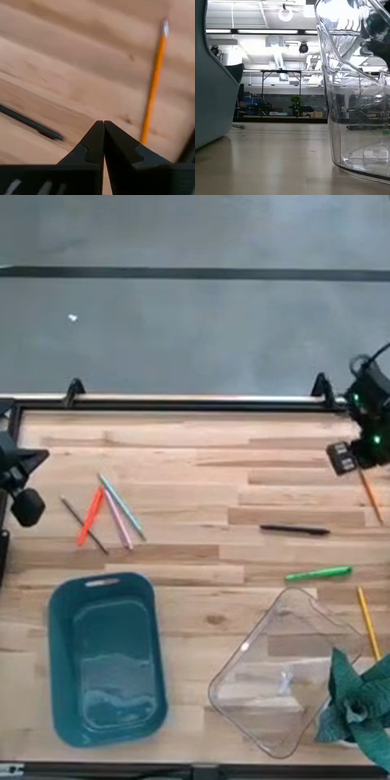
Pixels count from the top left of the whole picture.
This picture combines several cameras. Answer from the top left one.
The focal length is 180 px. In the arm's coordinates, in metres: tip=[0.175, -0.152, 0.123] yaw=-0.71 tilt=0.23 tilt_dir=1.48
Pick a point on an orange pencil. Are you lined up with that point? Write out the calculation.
Orange pencil: at (154, 81)
Where the gripper would land: (109, 92)
Offset right in the image ≈ 0.062 m
Offset up in the image ≈ 0.017 m
Image right, in the arm's axes = (cos(yaw), sin(yaw)) = (cos(-0.71), sin(-0.71)) = (0.758, -0.652)
Image up, in the arm's axes = (-sin(yaw), cos(yaw)) = (0.652, 0.758)
Move = offset right × image right + offset up × image up = 0.062 × (0.758, -0.652) + 0.017 × (0.652, 0.758) = (0.058, -0.028) m
New position = tip + move = (0.175, -0.152) + (0.058, -0.028) = (0.233, -0.180) m
Length of the move = √(0.058² + (-0.028)²) = 0.064 m
Lined up (within 0.02 m)? 0.064 ≥ 0.02, so no
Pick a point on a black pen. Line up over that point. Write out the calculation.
Black pen: at (20, 119)
Where the gripper would land: (109, 92)
Offset right in the image ≈ -0.138 m
Offset up in the image ≈ -0.045 m
Image right, in the arm's axes = (cos(yaw), sin(yaw)) = (cos(-0.71), sin(-0.71)) = (0.758, -0.652)
Image up, in the arm's axes = (-sin(yaw), cos(yaw)) = (0.652, 0.758)
Move = offset right × image right + offset up × image up = -0.138 × (0.758, -0.652) + (-0.045) × (0.652, 0.758) = (-0.134, 0.056) m
New position = tip + move = (0.175, -0.152) + (-0.134, 0.056) = (0.041, -0.096) m
Length of the move = √((-0.134)² + 0.056²) = 0.145 m
Lined up already (within 0.02 m)? 0.145 ≥ 0.02, so no
